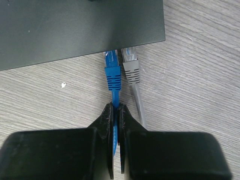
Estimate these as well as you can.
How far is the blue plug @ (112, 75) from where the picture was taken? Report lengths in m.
It's roughly 0.124 meters from the lens.

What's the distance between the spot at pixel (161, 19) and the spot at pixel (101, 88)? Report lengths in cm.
Somewhere around 8.2 centimeters.

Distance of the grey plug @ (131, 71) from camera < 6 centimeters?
no

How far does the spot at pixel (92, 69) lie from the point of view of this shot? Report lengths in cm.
The camera is 14.1 centimeters from the spot at pixel (92, 69).

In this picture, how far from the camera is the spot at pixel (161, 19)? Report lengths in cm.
It's about 10.2 centimeters away.

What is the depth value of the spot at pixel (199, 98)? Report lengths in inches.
Around 5.9 inches.

